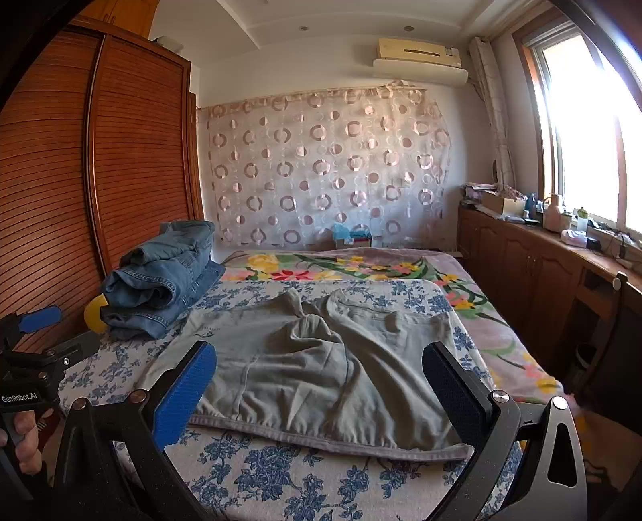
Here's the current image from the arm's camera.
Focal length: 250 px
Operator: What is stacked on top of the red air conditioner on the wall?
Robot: The air conditioner isn't red; it's white and yellow.
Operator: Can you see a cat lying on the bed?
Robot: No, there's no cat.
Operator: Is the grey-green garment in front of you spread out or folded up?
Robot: Spread out flat
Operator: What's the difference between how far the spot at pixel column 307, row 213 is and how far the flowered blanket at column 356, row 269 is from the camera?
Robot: 0.89 m
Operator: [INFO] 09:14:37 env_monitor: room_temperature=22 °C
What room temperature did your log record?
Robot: The log recorded a room temperature of 22 °C.
